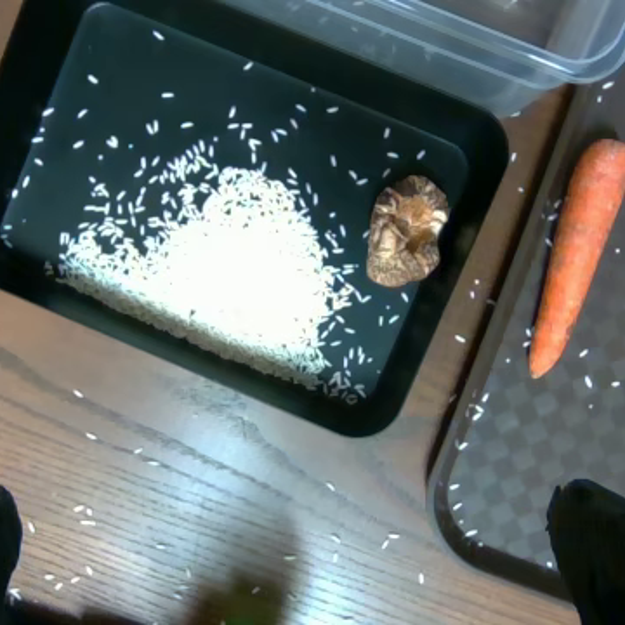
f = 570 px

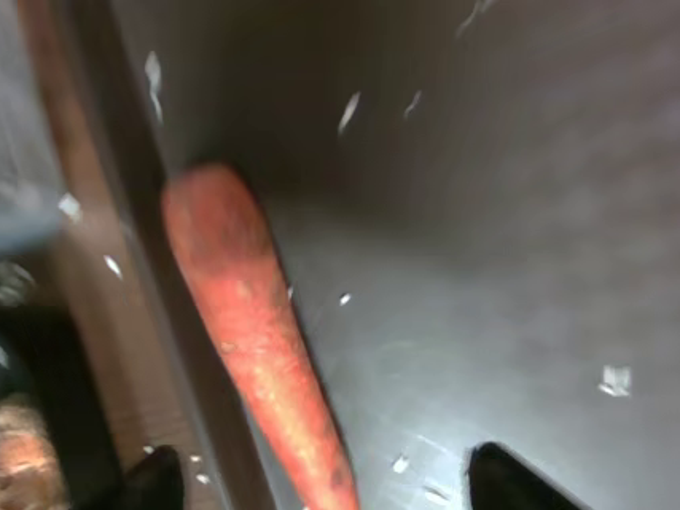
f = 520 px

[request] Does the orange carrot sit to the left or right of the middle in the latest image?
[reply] left
